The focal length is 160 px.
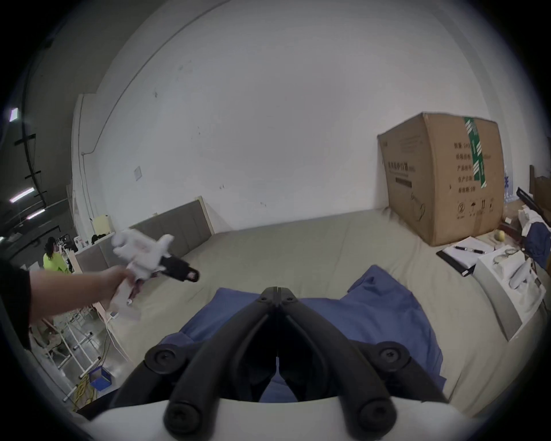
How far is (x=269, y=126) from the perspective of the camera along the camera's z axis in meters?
1.050

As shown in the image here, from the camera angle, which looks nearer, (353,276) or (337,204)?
(353,276)

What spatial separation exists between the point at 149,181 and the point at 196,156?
2.940 ft

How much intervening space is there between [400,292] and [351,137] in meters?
0.976

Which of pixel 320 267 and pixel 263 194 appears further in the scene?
pixel 263 194

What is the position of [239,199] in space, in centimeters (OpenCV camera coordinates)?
(-29.5, -17.3, 132.0)

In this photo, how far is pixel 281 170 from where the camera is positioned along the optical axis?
3.732 ft

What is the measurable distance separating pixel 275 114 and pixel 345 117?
19.31 inches

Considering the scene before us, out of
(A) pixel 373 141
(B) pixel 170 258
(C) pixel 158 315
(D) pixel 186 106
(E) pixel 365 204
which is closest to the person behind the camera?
(B) pixel 170 258

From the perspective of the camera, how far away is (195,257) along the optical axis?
0.993m

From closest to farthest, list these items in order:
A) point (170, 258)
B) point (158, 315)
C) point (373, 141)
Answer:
point (170, 258) < point (158, 315) < point (373, 141)

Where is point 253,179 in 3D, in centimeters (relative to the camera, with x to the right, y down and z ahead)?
(-16.7, -31.6, 122.6)

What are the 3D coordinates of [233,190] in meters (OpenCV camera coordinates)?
(-0.348, -0.251, 1.307)

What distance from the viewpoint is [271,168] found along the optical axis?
1154 millimetres

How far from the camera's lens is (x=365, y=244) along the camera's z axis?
620 mm

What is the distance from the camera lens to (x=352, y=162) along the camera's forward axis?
97.5cm

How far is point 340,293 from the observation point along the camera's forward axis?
41.2cm

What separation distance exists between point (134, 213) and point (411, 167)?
3176mm

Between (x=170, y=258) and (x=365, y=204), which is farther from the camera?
(x=365, y=204)

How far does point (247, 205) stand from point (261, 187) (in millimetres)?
192

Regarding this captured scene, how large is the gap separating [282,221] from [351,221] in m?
0.545

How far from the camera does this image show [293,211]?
1.214 m

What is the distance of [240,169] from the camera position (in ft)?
4.027
